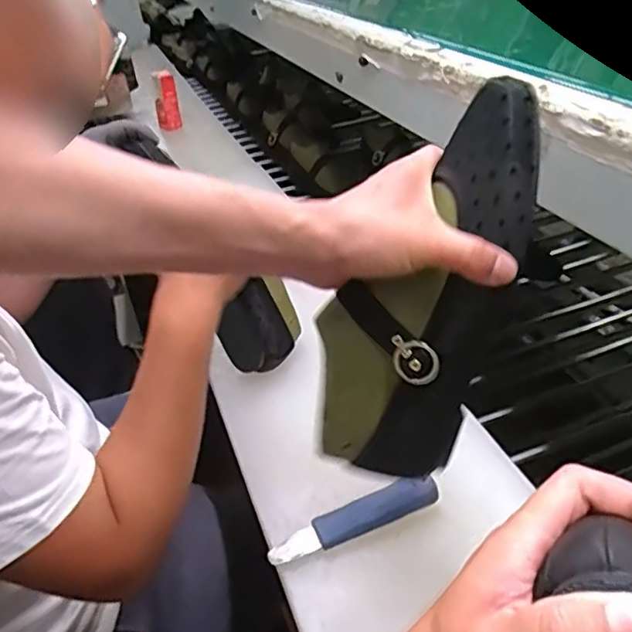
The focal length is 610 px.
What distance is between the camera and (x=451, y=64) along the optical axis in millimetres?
579

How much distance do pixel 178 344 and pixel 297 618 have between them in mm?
243

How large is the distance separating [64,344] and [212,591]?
22.61 inches

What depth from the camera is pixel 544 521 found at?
278mm

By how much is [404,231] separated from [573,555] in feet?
0.603

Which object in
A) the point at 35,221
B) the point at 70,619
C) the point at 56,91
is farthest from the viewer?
the point at 56,91

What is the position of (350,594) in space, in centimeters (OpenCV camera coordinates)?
(2.8, 23.0, 50.5)

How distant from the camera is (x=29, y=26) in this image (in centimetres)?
55.6

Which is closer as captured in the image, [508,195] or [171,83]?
[508,195]

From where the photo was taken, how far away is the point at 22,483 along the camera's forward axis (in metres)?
0.428

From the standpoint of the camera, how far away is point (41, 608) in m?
0.586

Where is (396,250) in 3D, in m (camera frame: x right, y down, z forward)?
(0.047, -0.038, 0.354)

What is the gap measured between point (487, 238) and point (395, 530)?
0.967 feet

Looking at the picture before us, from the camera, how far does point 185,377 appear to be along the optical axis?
0.529 metres

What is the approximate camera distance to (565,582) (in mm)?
242

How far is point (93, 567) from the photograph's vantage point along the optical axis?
47.4 cm

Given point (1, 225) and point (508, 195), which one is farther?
point (508, 195)

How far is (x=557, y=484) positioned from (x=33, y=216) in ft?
0.949

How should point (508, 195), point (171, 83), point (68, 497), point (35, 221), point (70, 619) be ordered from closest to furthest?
point (35, 221)
point (508, 195)
point (68, 497)
point (70, 619)
point (171, 83)

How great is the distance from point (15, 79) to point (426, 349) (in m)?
0.478

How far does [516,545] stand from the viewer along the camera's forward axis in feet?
0.903

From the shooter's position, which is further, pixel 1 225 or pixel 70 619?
pixel 70 619

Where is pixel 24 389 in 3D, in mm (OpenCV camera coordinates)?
(-213, 53, 448)
